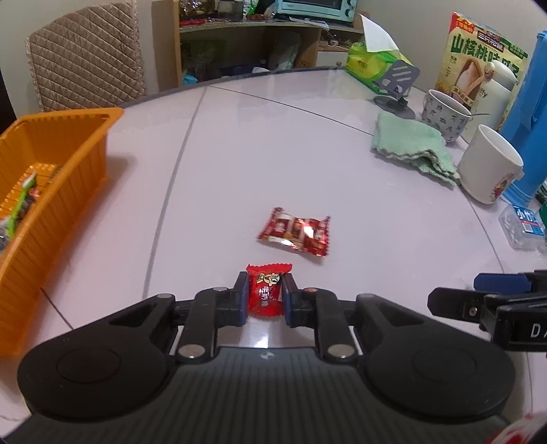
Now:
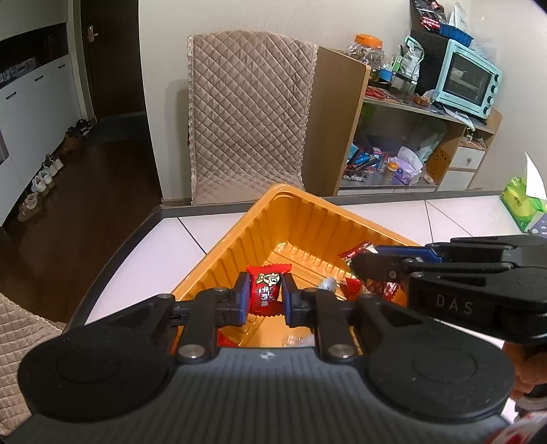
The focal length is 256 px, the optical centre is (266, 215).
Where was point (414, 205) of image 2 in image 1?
[188, 93]
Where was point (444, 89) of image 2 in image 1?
[286, 0]
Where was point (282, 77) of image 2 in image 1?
[109, 40]
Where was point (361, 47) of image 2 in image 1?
out of view
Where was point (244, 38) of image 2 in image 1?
[69, 20]
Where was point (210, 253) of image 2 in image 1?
out of view
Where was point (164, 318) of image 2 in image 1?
on the gripper
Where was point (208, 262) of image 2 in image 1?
out of view
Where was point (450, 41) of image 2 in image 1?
out of view
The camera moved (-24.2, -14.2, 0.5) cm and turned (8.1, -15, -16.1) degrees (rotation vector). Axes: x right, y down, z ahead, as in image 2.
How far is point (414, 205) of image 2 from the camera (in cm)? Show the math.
Match in image 1: (188, 93)
Lens distortion: too large to triangulate
Estimated depth ≈ 40.7 cm
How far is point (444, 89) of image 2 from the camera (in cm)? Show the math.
Match in image 1: (286, 0)
Lens distortion: too large to triangulate
Estimated depth ≈ 76.2 cm
